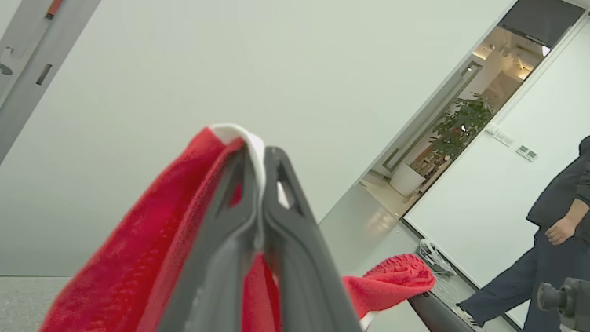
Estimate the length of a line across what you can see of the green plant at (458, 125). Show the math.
True size ≈ 73.8 cm
Opposite edges: (429, 157), (483, 99)
Apparent size = √((483 - 429)² + (157 - 99)²) = 79 px
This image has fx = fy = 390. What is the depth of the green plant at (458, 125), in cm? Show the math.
Depth = focal length · true size / apparent size = 390 · 73.8 / 79 = 364.3 cm
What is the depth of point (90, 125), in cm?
61.9
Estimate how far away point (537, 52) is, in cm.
347.2
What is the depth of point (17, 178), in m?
0.606
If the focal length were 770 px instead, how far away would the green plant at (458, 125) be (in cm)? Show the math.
Depth = focal length · true size / apparent size = 770 · 73.8 / 79 = 719.3 cm
